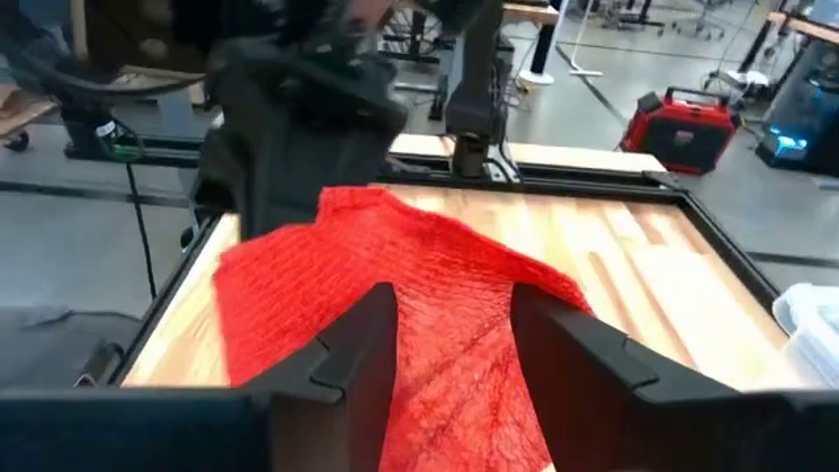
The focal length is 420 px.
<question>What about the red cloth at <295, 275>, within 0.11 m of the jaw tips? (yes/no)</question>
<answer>yes</answer>
